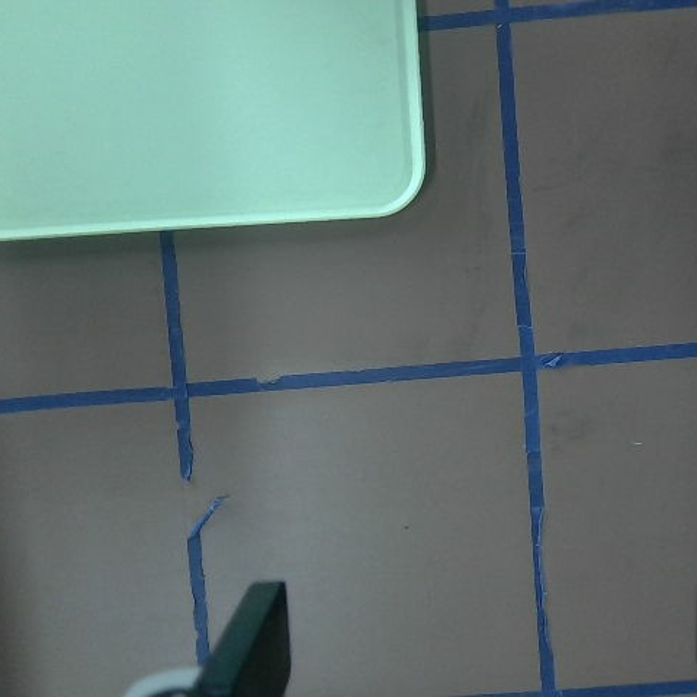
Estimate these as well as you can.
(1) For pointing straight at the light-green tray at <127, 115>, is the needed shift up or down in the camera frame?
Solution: up
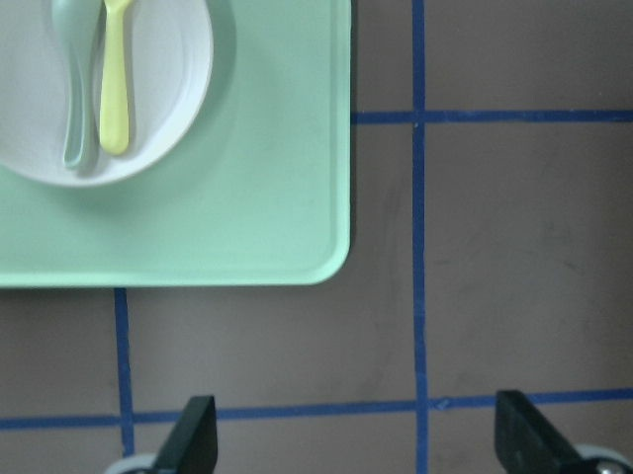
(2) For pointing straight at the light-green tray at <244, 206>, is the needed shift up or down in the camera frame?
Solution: up
